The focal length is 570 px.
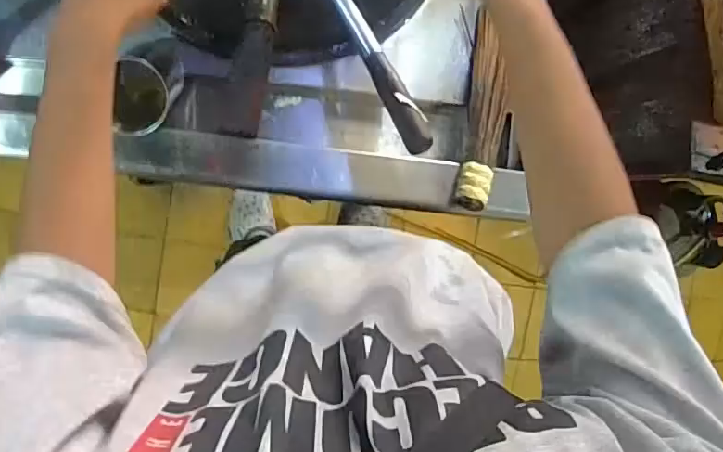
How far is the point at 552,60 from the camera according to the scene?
0.384 meters

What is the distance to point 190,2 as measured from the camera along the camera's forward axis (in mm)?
662

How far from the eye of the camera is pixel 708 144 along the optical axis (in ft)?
2.238

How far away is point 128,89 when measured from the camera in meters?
0.676

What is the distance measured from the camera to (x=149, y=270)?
4.533 ft

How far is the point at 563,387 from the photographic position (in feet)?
1.151

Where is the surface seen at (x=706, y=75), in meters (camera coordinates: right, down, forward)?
(0.493, -0.175, 0.664)

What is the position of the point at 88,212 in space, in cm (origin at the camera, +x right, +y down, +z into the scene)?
(-18.3, -0.7, 35.4)

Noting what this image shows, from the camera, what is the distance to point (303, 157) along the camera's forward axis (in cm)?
70.4

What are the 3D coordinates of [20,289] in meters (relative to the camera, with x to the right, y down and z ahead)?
(-0.208, 0.045, 0.308)

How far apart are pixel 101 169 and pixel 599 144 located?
0.356m

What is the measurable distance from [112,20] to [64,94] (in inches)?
2.37

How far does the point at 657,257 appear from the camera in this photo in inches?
13.75

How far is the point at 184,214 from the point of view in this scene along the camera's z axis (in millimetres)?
1356
